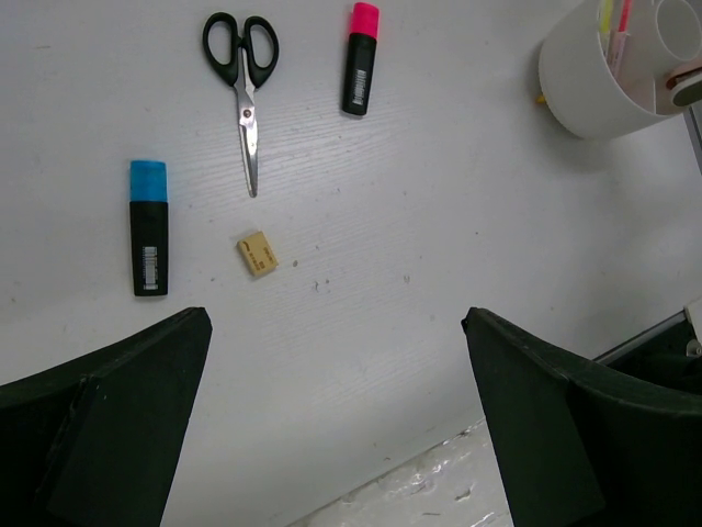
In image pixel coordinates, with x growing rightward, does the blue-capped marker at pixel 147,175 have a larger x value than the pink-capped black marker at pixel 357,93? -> no
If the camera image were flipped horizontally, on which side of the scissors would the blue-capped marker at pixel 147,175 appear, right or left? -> right
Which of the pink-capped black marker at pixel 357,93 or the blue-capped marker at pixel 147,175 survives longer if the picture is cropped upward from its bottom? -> the pink-capped black marker
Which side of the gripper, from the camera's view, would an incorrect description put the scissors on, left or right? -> right
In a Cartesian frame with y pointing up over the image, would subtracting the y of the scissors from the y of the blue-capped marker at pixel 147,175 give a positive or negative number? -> negative
